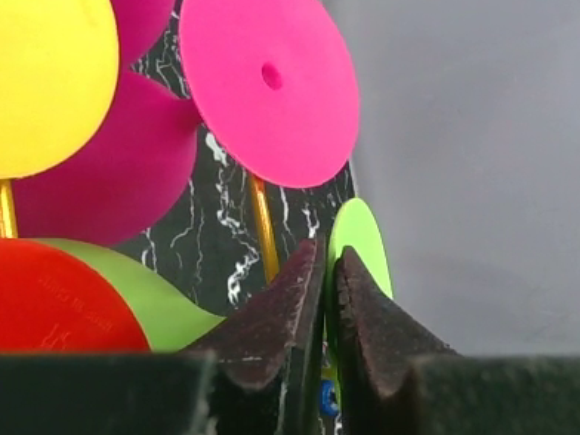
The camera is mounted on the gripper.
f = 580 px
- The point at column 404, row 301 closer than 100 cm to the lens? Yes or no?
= Yes
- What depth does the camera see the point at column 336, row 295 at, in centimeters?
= 12.1
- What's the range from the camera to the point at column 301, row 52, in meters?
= 0.188
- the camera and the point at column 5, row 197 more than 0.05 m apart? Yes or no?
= Yes
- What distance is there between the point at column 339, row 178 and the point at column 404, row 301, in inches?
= 7.7
